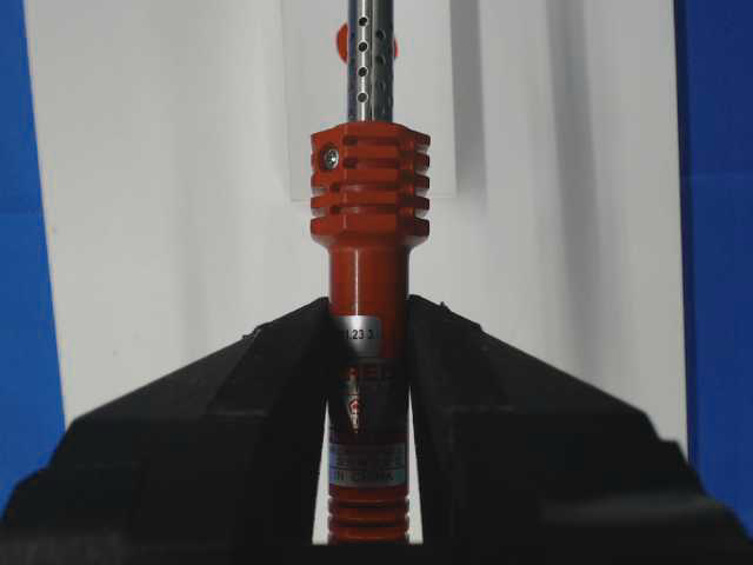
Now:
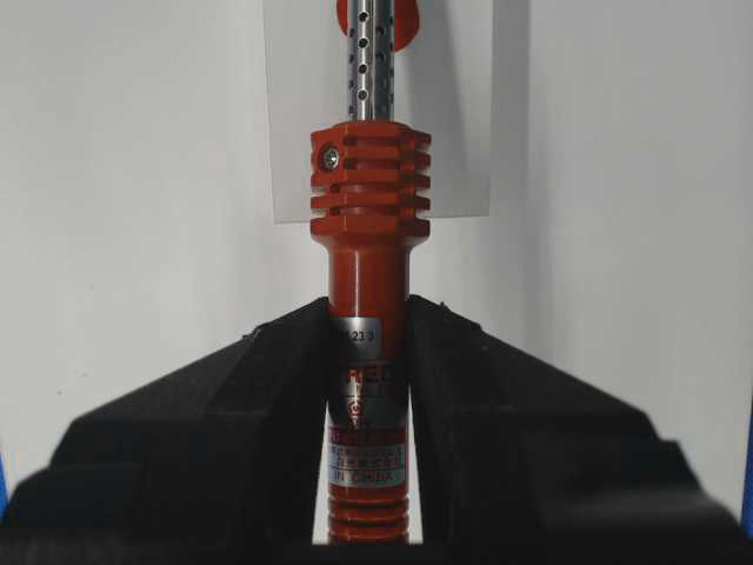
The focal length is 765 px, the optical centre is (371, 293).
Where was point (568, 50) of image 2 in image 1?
[514, 78]
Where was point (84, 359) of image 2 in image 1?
[136, 326]
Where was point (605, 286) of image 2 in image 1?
[555, 261]
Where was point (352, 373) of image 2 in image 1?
moved
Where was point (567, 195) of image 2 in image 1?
[520, 189]
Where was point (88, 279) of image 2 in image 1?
[143, 259]
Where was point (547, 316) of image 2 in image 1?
[510, 286]
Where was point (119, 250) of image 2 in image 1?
[168, 235]
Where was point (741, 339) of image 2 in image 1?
[669, 304]
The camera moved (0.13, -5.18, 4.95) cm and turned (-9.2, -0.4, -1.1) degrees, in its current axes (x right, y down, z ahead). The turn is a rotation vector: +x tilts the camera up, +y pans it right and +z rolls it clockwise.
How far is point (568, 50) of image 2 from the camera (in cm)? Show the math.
Match in image 1: (514, 78)
Lens distortion: small
Corrected for the turn = (514, 78) rotated by (9.2, 0.4, 1.1) degrees = (534, -59)
Disparity in y = -59 - 50 = -109 px
Pixels from centre = -59 - 293 = -352 px
Depth = (focal length * move down - pixels from centre * move ahead) / disparity = (765 * (-5.18) - (-352) * 4.95) / (-109) = (-3962.7 - (-1742.4)) / (-109) = -2220.3 / (-109) = 20.4 cm
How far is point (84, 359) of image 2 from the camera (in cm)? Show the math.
Match in image 1: (136, 326)
Lens distortion: small
Corrected for the turn = (136, 326) rotated by (9.2, 0.4, 1.1) degrees = (141, 198)
Disparity in y = 198 - 359 = -161 px
Pixels from centre = 198 - 293 = -95 px
Depth = (focal length * move down - pixels from centre * move ahead) / disparity = (765 * (-5.18) - (-95) * 4.95) / (-161) = (-3962.7 - (-470.25)) / (-161) = -3492.45 / (-161) = 21.7 cm
